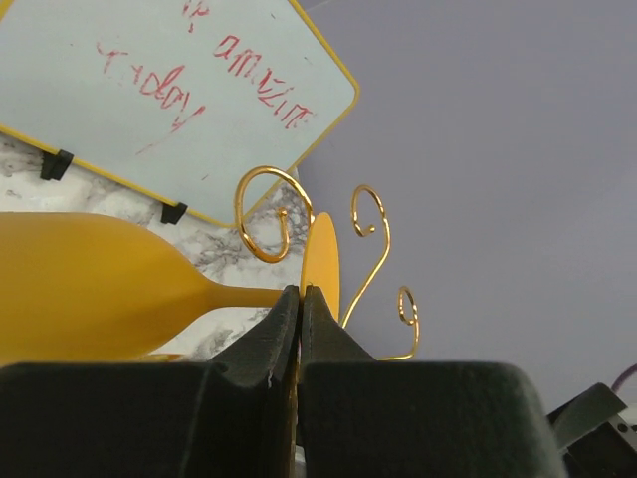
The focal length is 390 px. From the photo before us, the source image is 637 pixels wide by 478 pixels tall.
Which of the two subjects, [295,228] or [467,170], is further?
[295,228]

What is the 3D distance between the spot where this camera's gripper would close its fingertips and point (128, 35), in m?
0.336

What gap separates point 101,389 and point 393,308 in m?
0.848

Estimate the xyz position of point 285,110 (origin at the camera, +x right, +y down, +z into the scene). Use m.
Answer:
(-0.046, -0.169, 0.492)

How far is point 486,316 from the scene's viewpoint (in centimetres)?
75.6

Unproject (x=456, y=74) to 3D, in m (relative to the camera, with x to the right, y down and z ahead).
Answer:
(0.235, -0.296, 0.677)

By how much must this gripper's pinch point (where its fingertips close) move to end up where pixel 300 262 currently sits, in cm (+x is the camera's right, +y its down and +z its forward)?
(-3.8, 1.9, 65.0)

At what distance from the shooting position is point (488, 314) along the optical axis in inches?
29.68

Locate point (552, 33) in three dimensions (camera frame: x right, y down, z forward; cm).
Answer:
(35.6, -32.4, 59.4)

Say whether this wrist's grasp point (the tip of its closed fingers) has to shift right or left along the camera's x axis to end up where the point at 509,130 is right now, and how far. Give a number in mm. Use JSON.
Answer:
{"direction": "right", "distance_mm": 325}

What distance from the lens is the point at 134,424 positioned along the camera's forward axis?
31 mm

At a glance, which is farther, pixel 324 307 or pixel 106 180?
pixel 106 180

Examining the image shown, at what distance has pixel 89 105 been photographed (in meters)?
0.375

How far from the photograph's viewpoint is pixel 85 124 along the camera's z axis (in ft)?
1.266

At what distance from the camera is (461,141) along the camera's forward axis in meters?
0.700

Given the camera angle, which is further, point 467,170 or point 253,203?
point 467,170

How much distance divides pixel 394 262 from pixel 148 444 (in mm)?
810

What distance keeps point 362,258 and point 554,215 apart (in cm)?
37.4

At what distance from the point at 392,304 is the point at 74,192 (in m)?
0.631

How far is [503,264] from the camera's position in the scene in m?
0.716

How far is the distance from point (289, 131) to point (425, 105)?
1.062 feet

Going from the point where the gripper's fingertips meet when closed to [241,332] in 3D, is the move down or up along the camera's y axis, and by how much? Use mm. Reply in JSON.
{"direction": "down", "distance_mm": 123}

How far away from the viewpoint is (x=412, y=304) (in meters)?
0.804

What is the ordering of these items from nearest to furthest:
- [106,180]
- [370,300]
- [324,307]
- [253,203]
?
1. [324,307]
2. [106,180]
3. [253,203]
4. [370,300]

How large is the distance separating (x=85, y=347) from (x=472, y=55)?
2.366ft

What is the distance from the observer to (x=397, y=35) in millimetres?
707

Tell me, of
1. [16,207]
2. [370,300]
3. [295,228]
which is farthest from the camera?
[370,300]
